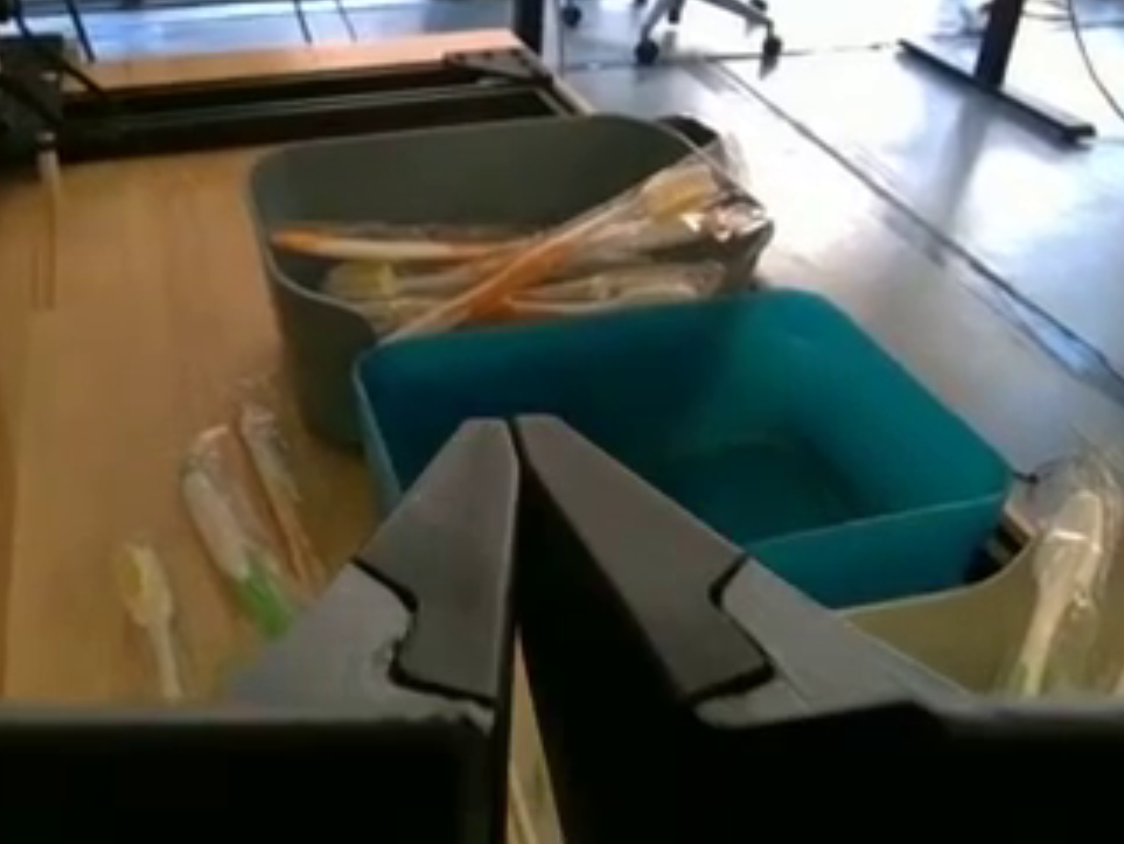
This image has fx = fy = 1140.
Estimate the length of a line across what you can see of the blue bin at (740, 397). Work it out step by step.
Actual size ≈ 20.6 cm
Opposite edges: (368, 355), (1002, 488)
Apparent size = √((1002 − 368)² + (488 − 355)²) = 648 px
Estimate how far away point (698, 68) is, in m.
3.247
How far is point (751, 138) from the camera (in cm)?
282.6
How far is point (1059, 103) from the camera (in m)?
3.013
